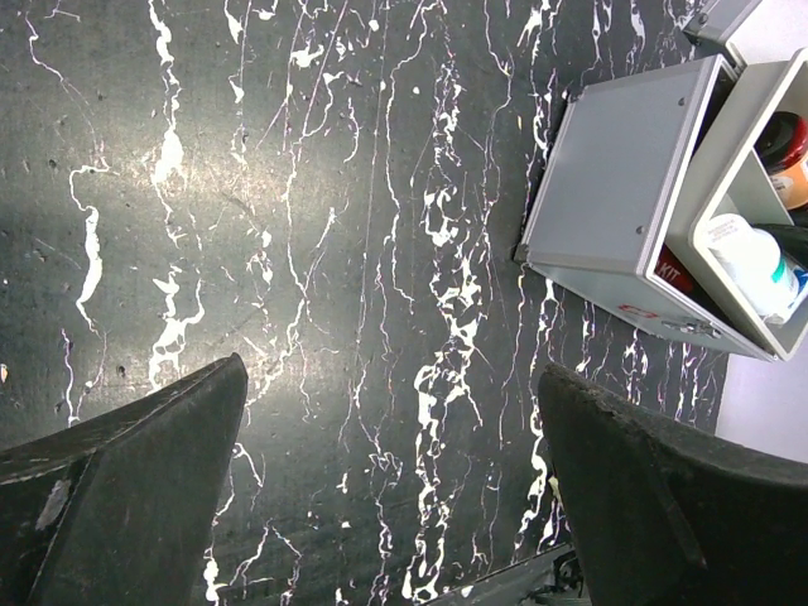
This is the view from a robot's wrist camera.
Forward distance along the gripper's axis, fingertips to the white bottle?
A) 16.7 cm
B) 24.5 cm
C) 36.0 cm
A
